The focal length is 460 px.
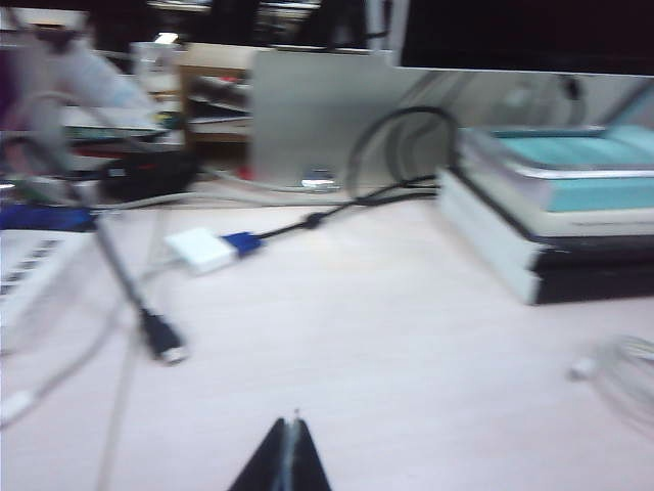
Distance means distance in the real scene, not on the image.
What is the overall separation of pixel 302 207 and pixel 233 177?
114mm

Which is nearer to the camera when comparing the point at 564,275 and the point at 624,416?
the point at 624,416

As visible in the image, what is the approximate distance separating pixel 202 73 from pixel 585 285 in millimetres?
487

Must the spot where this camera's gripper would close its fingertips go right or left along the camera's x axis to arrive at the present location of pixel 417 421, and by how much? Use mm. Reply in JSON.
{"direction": "right", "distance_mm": 60}

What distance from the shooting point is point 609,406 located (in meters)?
0.312

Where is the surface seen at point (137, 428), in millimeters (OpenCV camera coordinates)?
(-116, 106, 274)

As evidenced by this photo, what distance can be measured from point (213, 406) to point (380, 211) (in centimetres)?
33.1

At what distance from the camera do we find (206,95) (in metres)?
0.588

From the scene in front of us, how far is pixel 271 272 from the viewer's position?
427mm

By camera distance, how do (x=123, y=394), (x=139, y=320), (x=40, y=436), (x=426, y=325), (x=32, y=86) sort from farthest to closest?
1. (x=32, y=86)
2. (x=426, y=325)
3. (x=139, y=320)
4. (x=123, y=394)
5. (x=40, y=436)

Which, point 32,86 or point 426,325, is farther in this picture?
point 32,86

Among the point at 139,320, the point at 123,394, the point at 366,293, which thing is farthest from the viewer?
the point at 366,293

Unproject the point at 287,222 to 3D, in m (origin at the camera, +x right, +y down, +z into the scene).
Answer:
(-0.054, -0.027, 0.518)

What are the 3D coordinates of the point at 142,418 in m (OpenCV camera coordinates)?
(-0.116, 0.103, 0.279)

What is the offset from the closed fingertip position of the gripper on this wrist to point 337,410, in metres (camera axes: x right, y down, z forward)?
(0.011, 0.066, 0.199)

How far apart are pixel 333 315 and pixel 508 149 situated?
0.244 metres

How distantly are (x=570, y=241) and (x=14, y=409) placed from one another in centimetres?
43.4

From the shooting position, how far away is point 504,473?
264mm

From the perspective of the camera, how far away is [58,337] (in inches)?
13.15

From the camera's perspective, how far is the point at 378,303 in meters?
0.396

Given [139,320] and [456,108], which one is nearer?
[139,320]

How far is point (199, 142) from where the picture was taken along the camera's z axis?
24.32 inches

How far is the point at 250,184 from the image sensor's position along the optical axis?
59.1 cm

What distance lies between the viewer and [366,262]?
17.84 inches

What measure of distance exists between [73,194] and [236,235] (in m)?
0.192

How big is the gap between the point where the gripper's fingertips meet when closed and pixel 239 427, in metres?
0.202

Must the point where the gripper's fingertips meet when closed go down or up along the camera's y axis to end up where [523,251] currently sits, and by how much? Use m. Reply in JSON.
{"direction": "up", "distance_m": 0.034}
